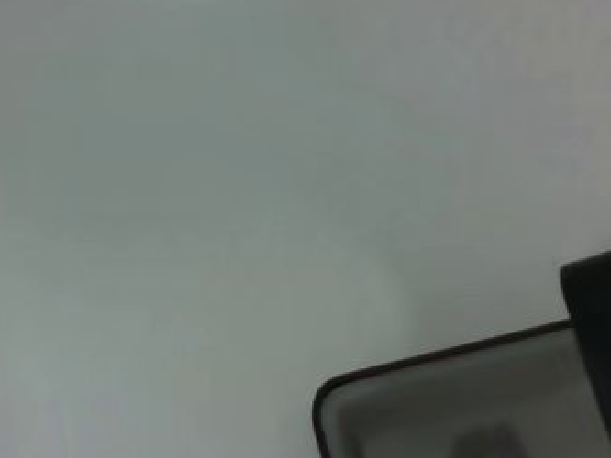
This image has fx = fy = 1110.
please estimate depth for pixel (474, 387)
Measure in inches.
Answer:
9.9 in
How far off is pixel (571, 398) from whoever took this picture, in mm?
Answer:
249 mm
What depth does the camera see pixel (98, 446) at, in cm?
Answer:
25.0 cm
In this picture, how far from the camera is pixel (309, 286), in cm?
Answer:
26.0 cm
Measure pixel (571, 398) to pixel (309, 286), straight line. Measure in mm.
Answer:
63 mm
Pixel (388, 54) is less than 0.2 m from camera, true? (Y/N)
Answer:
N
